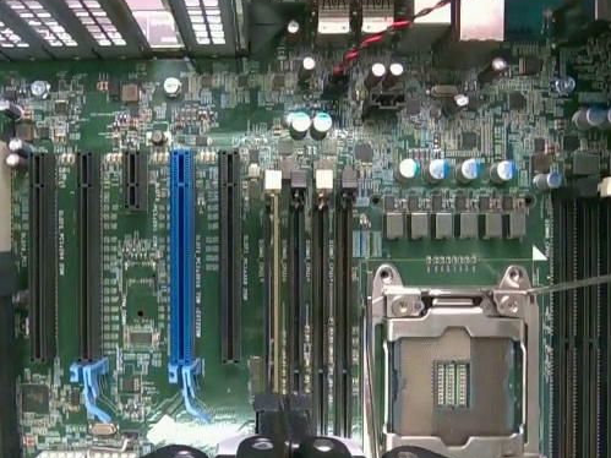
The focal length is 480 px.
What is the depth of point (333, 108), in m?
0.209
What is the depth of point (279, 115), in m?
0.210
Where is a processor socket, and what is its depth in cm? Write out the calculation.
Location: (459, 381)
Edge pixels: (383, 374), (538, 369)
Size in pixels = √((538 - 383)² + (374 - 369)²) = 155 px
True size ≈ 6.7 cm
Depth = focal length · true size / size in pixels = 480 · 6.7 / 155 = 20.7 cm
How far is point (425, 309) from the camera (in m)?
0.206
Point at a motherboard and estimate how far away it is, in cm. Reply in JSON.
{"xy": [232, 232], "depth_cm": 20.7}
